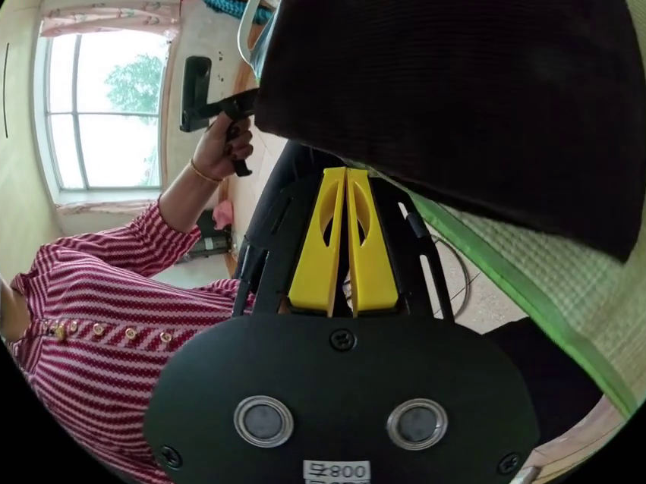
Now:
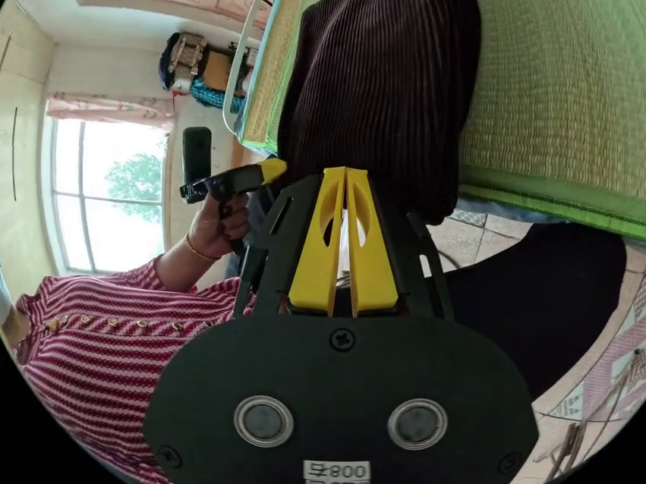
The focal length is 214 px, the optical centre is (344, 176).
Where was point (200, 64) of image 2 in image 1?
out of view
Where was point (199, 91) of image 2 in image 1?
out of view
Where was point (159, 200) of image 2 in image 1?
[157, 108]
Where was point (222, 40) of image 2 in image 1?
out of view
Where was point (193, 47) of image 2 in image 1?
out of view
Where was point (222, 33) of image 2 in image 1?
out of view
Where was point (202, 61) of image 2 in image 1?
out of view
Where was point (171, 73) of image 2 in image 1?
out of view
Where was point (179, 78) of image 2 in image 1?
out of view
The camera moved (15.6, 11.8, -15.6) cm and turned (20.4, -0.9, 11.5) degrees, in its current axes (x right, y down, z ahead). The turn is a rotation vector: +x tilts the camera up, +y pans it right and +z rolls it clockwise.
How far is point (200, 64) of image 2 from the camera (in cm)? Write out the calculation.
Match in image 1: out of view, so can't triangulate
Estimated depth ≈ 205.6 cm
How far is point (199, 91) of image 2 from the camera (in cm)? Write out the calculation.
Match in image 1: out of view, so can't triangulate
Estimated depth ≈ 223.5 cm
